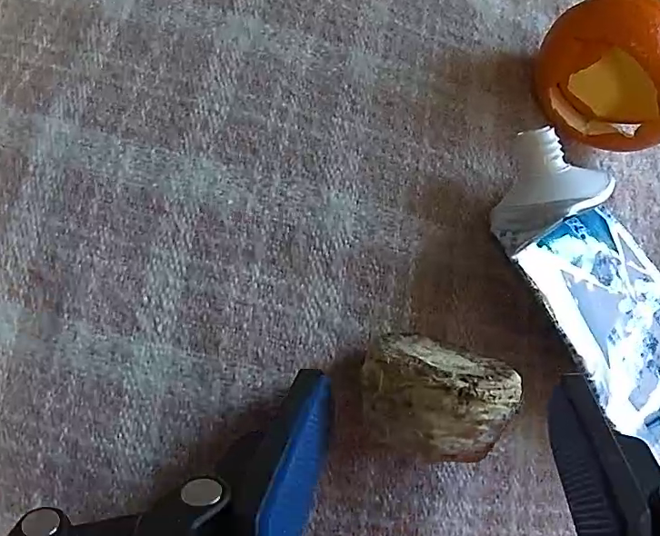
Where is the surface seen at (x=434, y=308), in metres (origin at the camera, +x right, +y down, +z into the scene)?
(0.026, 0.010, 0.141)

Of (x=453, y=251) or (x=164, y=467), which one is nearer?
(x=164, y=467)

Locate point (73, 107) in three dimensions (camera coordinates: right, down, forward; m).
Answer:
(-0.070, -0.041, 0.135)

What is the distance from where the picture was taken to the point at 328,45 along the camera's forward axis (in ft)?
0.513

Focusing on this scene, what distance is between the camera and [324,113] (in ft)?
0.492

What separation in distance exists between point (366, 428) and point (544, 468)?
0.162 feet

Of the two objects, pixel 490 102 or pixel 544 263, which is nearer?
pixel 544 263

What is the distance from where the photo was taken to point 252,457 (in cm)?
9.3

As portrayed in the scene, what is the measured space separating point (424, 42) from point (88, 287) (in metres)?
0.121

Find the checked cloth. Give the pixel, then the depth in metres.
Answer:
(26,126), 0.131 metres

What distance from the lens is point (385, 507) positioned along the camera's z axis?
125mm

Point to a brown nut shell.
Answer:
(442,408)

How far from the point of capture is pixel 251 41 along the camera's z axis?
0.151m

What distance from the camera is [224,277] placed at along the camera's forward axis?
0.133 m

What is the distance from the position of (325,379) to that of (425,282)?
4.1cm

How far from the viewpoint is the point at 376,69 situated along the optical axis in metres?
0.157

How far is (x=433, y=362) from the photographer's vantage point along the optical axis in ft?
0.365

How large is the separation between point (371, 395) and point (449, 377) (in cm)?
1.8
